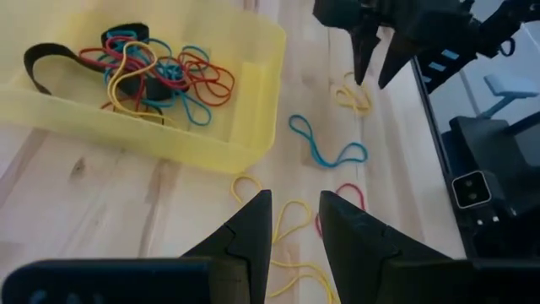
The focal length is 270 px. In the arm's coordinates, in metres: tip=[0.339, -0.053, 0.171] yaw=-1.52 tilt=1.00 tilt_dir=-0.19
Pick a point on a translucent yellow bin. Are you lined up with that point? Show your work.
Translucent yellow bin: at (224, 146)
Where the gripper would land if lowered straight down: (218, 276)
Offset right in the picture: about -0.019 m (as if seen from straight overhead; perspective puts the point's pixel right of the landing spot)
Offset up in the picture: about 0.087 m
Picture right, in the arm's axes = (cos(yaw), sin(yaw)) = (cos(-1.52), sin(-1.52)) = (0.051, -0.999)
Picture up, in the arm's axes = (-sin(yaw), cos(yaw)) = (0.999, 0.051)
Move = offset right * picture right + offset up * picture up = -0.019 * (0.051, -0.999) + 0.087 * (0.999, 0.051) = (0.086, 0.023) m
New position = tip + move = (0.339, -0.053) + (0.086, 0.023) = (0.425, -0.030) m
Length of the move = sqrt(0.086^2 + 0.023^2) = 0.089 m
Lined up (within 0.02 m)? 0.089 >= 0.02, so no
